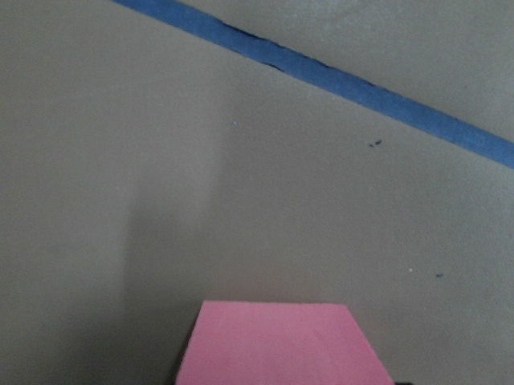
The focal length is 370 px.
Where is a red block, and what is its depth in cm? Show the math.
Pixel: (277, 343)
Edge pixels: (188, 342), (369, 342)
Size in pixels = 369 - 188 = 181 px
Physical size ~ 6.2 cm
Depth = focal length * physical size / size in pixels = 370 * 6.2 / 181 = 12.7 cm
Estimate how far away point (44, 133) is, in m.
0.154
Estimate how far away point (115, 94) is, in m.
0.154
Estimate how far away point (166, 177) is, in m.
0.157
